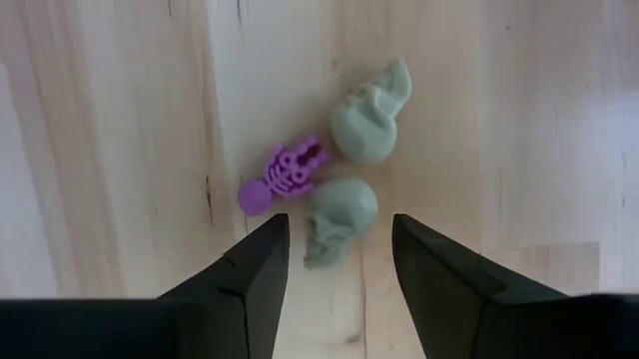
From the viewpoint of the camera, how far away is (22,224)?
117mm

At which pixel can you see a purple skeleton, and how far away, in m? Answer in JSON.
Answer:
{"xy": [286, 172], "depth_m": 0.106}

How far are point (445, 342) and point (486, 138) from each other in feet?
0.232

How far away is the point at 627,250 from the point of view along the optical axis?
4.61 inches

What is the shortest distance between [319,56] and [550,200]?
3.80 inches

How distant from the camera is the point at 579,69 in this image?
0.110 m

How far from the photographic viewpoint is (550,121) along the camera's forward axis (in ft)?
0.367

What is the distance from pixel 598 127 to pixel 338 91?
0.091 m

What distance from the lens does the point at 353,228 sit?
0.329 feet

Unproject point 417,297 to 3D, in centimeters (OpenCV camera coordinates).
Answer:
(2.7, 3.3, 8.7)

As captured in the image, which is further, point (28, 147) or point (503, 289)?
point (28, 147)

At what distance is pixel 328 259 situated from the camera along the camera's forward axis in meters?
0.105

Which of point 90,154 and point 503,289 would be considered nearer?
point 503,289

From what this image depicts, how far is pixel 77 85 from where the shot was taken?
0.111m

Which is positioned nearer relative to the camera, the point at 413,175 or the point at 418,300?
the point at 418,300

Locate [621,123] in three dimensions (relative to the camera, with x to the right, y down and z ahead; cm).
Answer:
(10.6, -1.9, 11.2)

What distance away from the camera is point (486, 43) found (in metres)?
0.109
